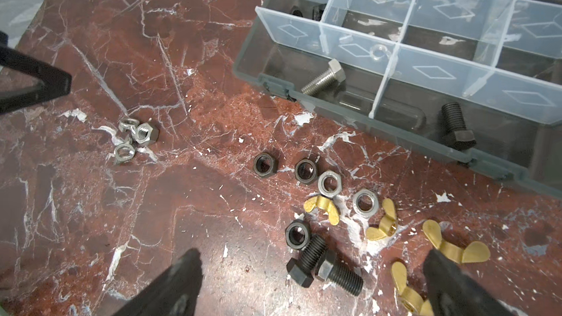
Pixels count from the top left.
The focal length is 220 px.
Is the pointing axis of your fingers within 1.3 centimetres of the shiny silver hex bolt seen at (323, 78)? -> No
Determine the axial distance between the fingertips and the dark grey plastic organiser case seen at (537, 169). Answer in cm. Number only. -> 9.5
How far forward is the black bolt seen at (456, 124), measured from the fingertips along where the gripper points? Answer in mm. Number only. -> 121
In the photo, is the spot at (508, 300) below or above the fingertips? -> Below
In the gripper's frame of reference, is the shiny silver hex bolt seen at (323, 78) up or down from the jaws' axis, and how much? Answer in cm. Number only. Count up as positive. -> 2.7
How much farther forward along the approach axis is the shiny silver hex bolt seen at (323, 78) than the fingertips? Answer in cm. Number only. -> 17.8
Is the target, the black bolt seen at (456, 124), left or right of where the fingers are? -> right
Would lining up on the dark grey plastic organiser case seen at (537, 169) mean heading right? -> Yes
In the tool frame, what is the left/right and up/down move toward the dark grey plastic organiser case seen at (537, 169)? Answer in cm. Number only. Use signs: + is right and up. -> (19.8, -2.6)
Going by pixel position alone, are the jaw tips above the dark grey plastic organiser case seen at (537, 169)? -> No
